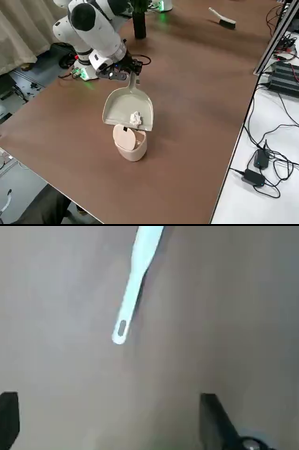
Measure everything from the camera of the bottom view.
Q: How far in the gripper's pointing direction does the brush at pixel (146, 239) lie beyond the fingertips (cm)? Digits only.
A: 36.7
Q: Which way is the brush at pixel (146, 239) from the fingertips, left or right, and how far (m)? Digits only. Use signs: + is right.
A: 0.033
